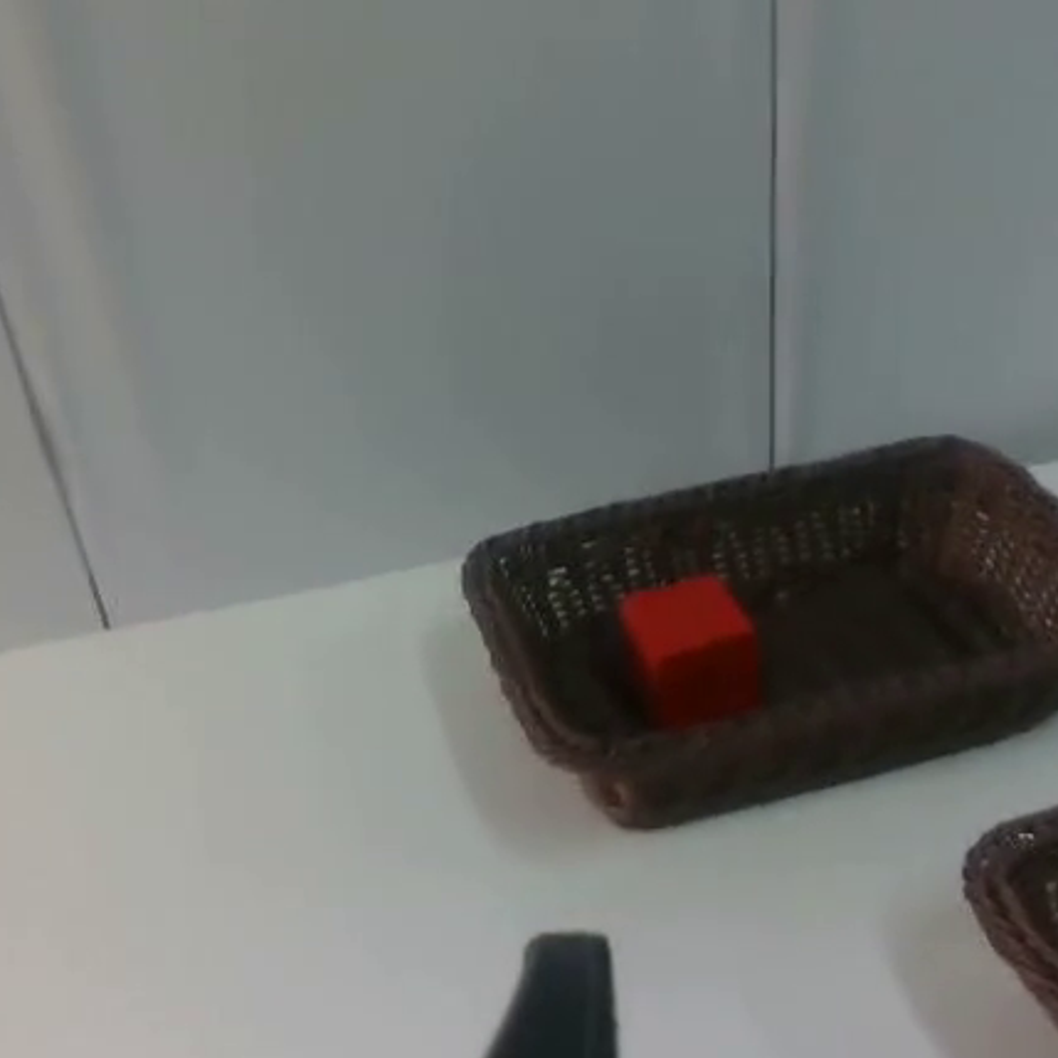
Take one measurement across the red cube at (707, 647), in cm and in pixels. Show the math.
True size ≈ 5.6 cm
Edge pixels: (636, 667), (755, 634)
Size in pixels = √((755 - 636)² + (667 - 634)²) = 123 px
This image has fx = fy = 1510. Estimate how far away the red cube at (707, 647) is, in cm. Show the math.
Depth = focal length · true size / size in pixels = 1510 · 5.6 / 123 = 68.7 cm
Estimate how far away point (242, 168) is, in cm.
72.5
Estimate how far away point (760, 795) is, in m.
0.681
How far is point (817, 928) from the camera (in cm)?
62.8
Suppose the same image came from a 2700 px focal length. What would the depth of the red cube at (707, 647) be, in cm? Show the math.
Depth = focal length · true size / size in pixels = 2700 · 5.6 / 123 = 122.9 cm
